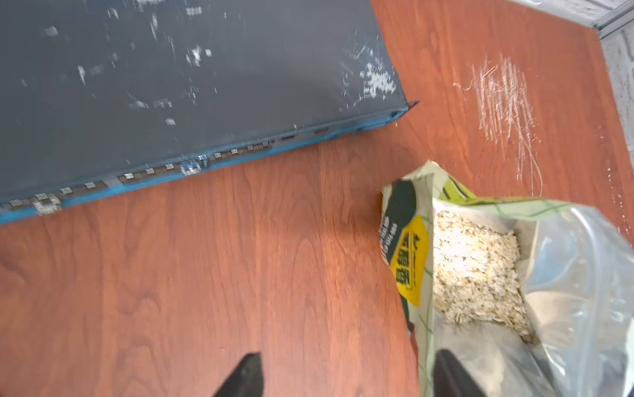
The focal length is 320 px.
What's the depth to the point at 239,325? Answer in cm. Round it. Answer in JSON. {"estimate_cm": 29}
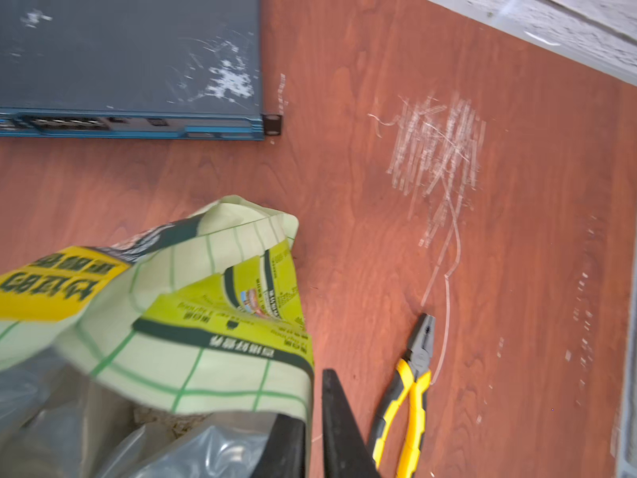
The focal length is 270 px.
What's the depth to the point at 238,121? Answer in cm. Round it. Answer in JSON. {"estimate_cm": 26}
